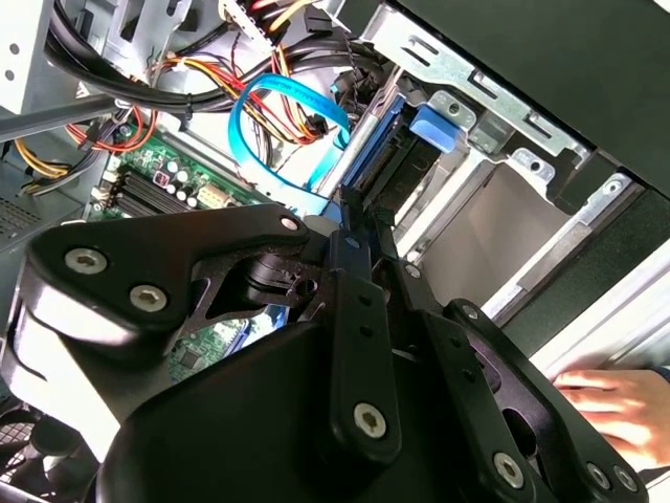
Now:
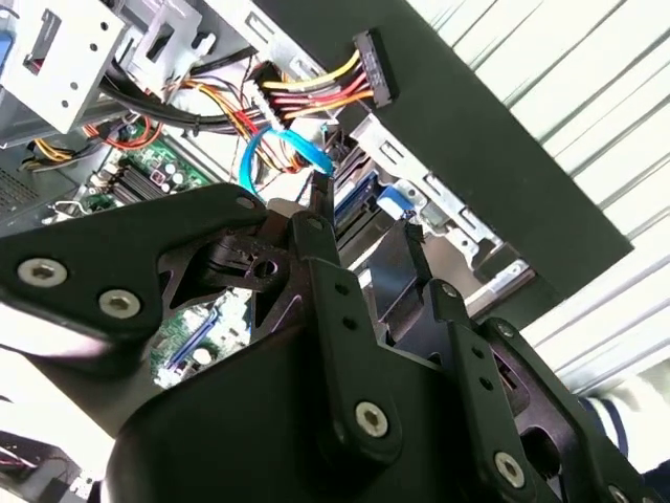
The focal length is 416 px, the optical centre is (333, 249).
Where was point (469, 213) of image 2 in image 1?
[539, 117]
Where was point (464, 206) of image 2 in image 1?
[530, 109]
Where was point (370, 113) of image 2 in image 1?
[383, 2]
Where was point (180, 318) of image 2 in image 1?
[212, 331]
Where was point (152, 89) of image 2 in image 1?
[137, 76]
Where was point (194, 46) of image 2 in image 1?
[169, 13]
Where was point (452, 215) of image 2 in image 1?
[515, 123]
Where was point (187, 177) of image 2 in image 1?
[193, 174]
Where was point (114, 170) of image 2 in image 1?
[113, 178]
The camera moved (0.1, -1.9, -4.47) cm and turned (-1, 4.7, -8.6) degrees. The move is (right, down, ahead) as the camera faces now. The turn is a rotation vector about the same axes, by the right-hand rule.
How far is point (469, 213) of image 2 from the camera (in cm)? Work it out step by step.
Match in image 1: (539, 117)
Lens distortion: small
With the camera's turn undone = (539, 117) rotated by (1, -4.7, 8.6) degrees = (516, 143)
Shift in y = 143 - 213 = -70 px
Pixels from centre = 143 - 249 = -106 px
Depth = (focal length * move down - pixels from centre * move ahead) / shift = (416 * (-1.9) - (-106) * (-4.47)) / (-70) = (-790.4 - 473.82) / (-70) = -1264.22 / (-70) = 18.1 cm
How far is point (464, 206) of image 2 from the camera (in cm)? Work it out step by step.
Match in image 1: (530, 109)
Lens distortion: small
With the camera's turn undone = (530, 109) rotated by (1, -4.7, 8.6) degrees = (509, 134)
Shift in y = 134 - 206 = -72 px
Pixels from centre = 134 - 249 = -115 px
Depth = (focal length * move down - pixels from centre * move ahead) / shift = (416 * (-1.9) - (-115) * (-4.47)) / (-72) = (-790.4 - 514.05) / (-72) = -1304.45 / (-72) = 18.1 cm
